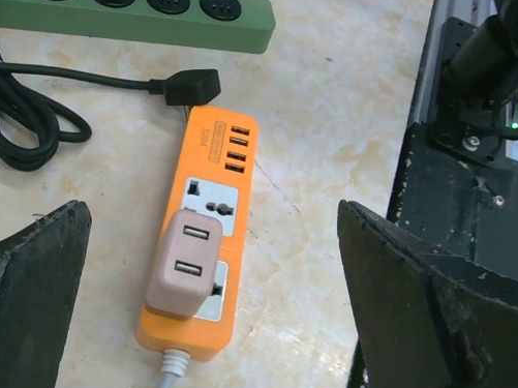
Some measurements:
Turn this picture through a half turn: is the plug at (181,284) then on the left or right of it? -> Right.
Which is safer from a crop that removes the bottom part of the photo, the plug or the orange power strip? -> The orange power strip.
